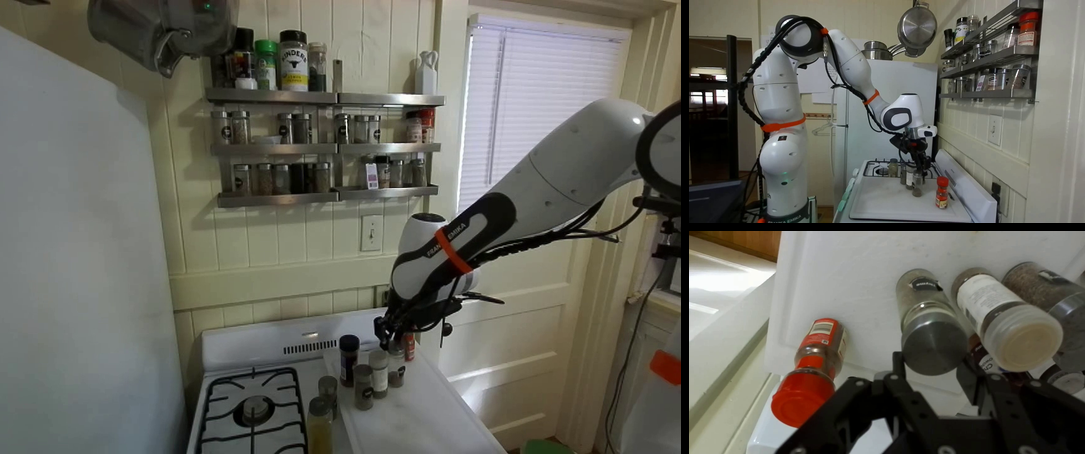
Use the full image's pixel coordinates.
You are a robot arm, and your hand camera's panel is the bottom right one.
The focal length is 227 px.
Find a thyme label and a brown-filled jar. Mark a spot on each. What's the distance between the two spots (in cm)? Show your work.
Thyme label: pixel (926, 285), depth: about 18.7 cm
Brown-filled jar: pixel (1035, 286), depth: about 19.1 cm
Difference in the image plane: about 9.3 cm
Depth difference = 19.1 - 18.7 = 0.4 cm
Total distance = sqrt(difference in the image plane^2 + depth difference^2) = sqrt(9.3^2 + 0.4^2) = 9.3 cm
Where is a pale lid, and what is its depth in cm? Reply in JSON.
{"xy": [1029, 342], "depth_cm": 14.7}
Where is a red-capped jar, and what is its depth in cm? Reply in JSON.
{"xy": [812, 367], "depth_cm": 18.4}
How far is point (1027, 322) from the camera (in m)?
0.142
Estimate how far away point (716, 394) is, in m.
0.378
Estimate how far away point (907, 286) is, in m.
0.197
